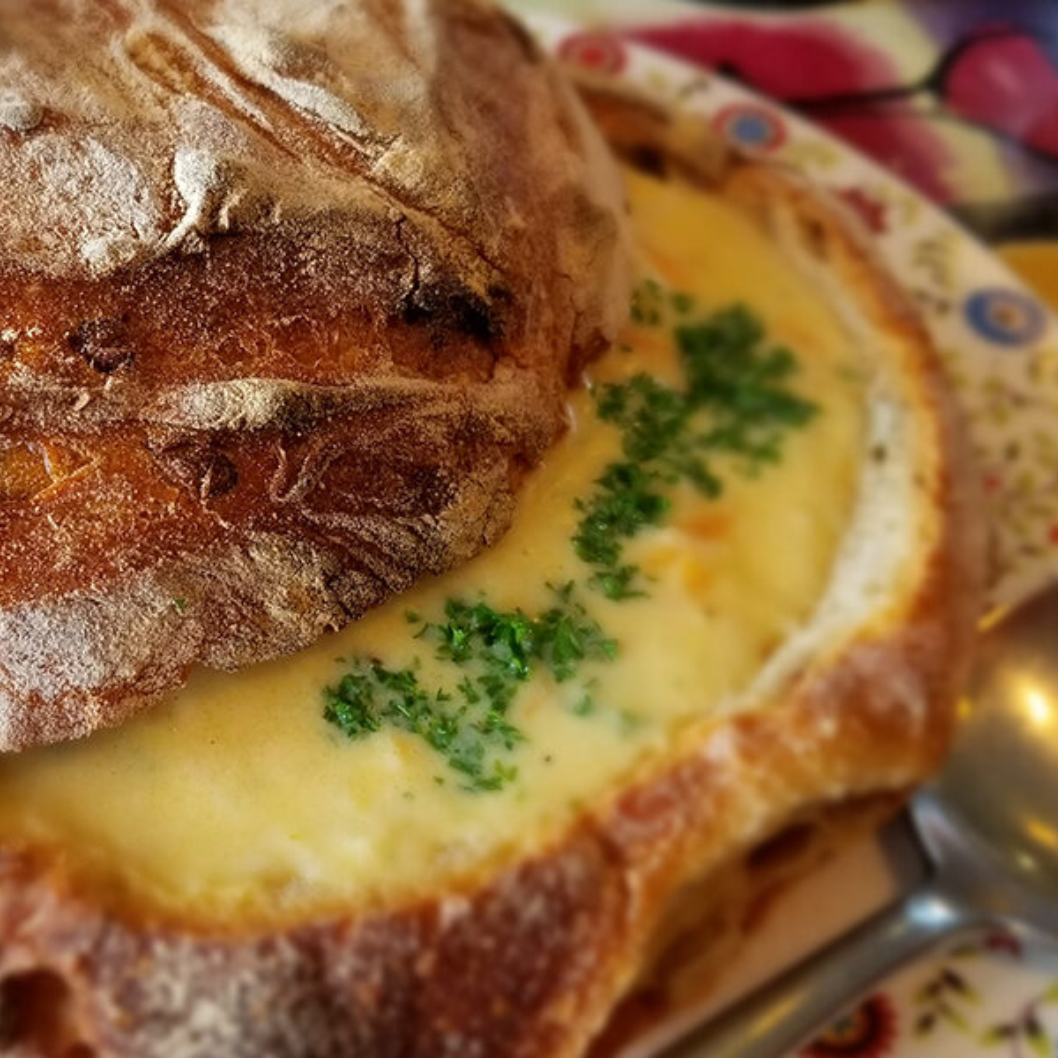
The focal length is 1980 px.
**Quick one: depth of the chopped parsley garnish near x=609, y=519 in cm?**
24.0

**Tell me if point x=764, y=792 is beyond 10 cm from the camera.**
yes

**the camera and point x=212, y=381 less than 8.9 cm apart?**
no

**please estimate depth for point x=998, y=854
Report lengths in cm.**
25.8

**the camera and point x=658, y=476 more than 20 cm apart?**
yes

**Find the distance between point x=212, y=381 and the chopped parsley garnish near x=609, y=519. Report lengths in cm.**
5.6

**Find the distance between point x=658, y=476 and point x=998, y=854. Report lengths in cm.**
6.9

